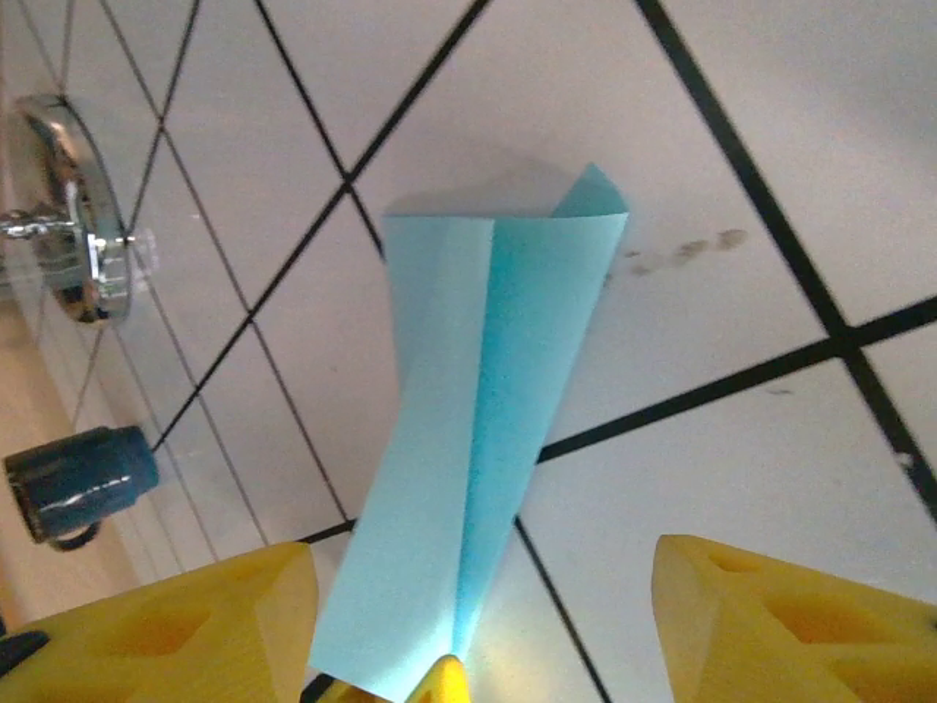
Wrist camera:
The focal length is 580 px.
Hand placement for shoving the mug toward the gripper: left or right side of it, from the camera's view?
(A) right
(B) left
(B)
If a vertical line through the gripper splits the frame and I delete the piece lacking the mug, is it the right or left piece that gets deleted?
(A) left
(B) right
(B)
